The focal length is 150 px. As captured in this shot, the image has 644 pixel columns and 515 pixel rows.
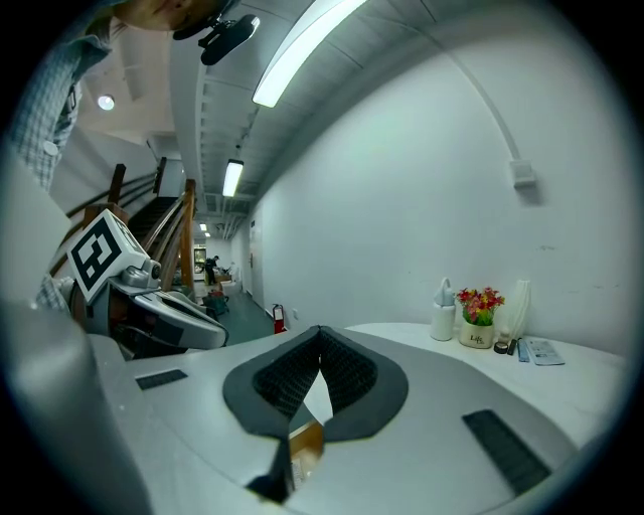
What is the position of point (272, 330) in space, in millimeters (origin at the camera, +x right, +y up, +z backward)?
(-706, -1099, -2029)

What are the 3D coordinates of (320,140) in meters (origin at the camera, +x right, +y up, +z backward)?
(-0.004, 1.059, -1.223)

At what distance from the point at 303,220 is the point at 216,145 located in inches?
68.77

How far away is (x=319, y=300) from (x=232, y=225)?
13.924 ft

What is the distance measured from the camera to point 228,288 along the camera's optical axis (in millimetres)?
4091

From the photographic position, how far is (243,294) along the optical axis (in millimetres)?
4142

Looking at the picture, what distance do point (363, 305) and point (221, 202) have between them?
160.65 inches

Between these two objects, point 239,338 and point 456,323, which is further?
point 239,338

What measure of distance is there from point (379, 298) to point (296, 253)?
1017 mm

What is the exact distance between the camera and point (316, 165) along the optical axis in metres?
1.280

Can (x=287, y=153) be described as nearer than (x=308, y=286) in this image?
No

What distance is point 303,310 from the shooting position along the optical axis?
58.95 inches

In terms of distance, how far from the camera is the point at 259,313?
2.719 m

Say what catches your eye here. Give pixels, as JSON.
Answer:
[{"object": "drawer", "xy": [301, 443]}]

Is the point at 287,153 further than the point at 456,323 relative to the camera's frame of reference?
Yes

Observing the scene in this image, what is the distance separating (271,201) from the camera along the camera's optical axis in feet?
7.492

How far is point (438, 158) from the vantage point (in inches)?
20.52

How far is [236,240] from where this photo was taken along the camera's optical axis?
451.0 centimetres
